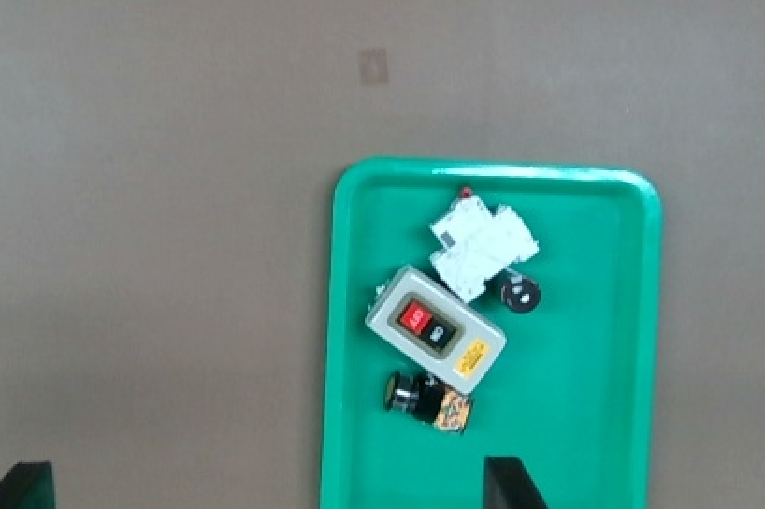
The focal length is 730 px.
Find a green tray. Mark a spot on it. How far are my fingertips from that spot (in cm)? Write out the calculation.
Where the fingertips would meet: at (272, 473), depth ≈ 16.4 cm
Green tray: at (563, 405), depth ≈ 60.5 cm
Ahead = object depth - fingertip depth = 60.5 - 16.4 = 44.1 cm
Right of the fingertips ≈ 21.6 cm
Down from the fingertips ≈ 11.0 cm
Total distance = sqrt(ahead^2 + right^2 + down^2) = sqrt(44.1^2 + 21.6^2 + 11.0^2) = 50.3 cm
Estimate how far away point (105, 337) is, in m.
0.616
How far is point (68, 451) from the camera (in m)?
0.619
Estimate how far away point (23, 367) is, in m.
0.618
